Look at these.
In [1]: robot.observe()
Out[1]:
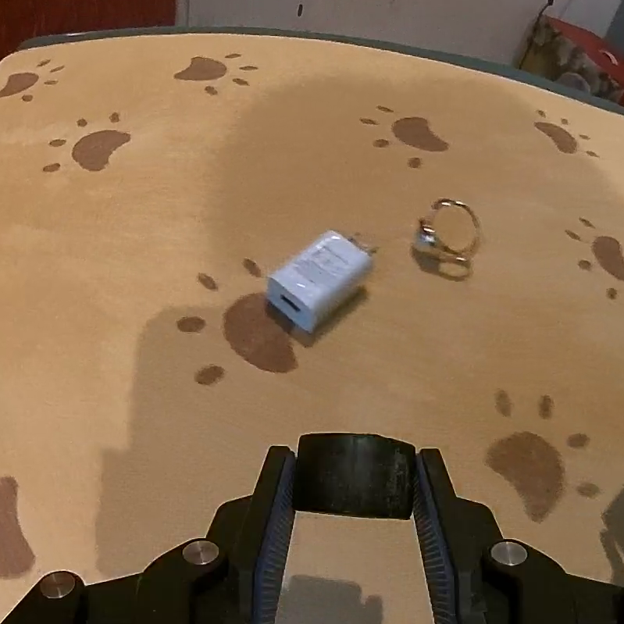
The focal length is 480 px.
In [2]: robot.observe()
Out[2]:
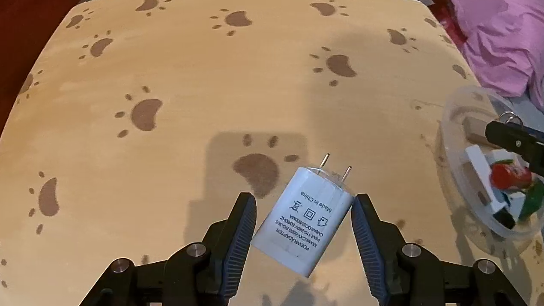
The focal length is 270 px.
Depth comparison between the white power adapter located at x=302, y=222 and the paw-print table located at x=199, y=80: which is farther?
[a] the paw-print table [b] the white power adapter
[a] the paw-print table
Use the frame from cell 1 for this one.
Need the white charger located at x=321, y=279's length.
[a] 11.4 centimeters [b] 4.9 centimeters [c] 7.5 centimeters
[b] 4.9 centimeters
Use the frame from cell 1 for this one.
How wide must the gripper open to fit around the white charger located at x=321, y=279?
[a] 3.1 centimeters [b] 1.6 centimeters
[a] 3.1 centimeters
